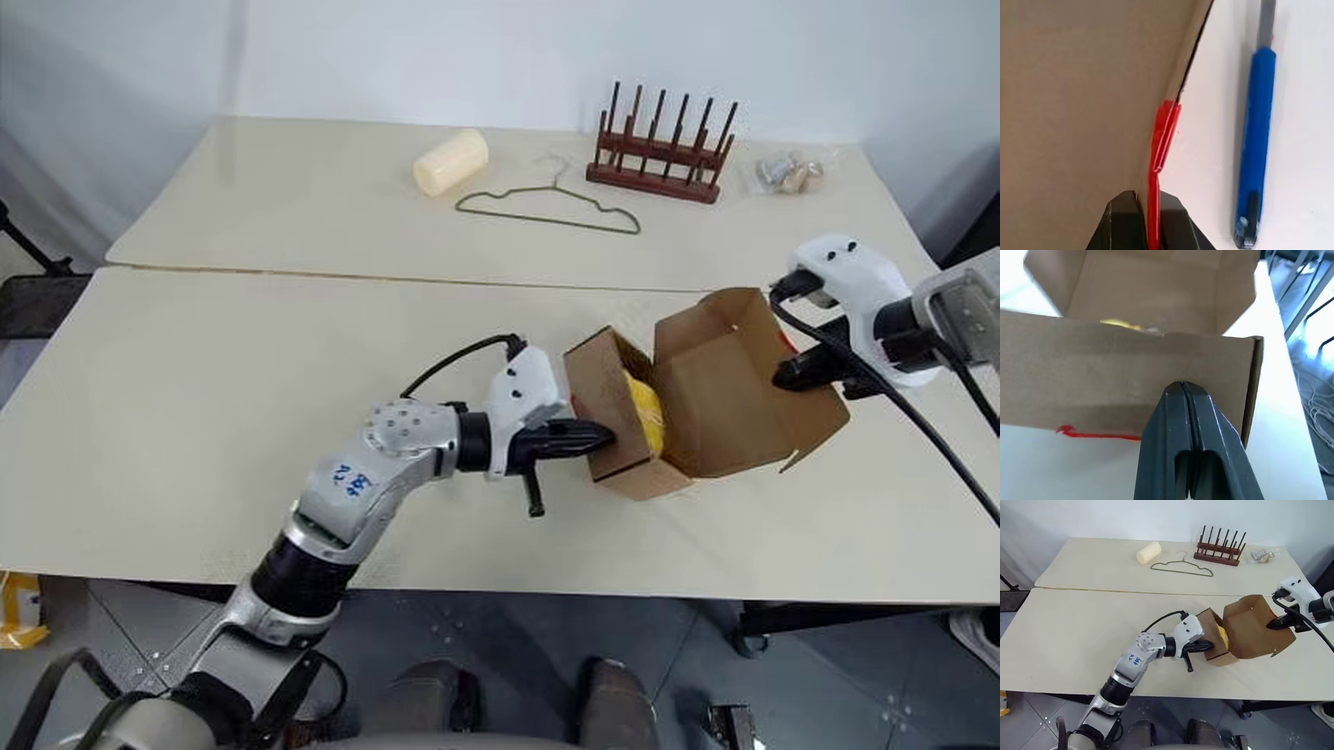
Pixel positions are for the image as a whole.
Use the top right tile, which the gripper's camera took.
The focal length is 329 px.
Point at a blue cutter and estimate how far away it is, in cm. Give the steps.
Location: (1255, 130)
Opposite edges: (1245, 119), (1270, 122)
Apparent span = sqrt((1270 - 1245)^2 + (122 - 119)^2) = 25 px
Real span ≈ 1.5 cm
Distance = focal length * real span / apparent span = 329 * 1.5 / 25 = 19.7 cm
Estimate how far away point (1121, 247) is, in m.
0.065
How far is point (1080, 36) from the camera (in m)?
0.145
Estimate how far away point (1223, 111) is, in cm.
21.1
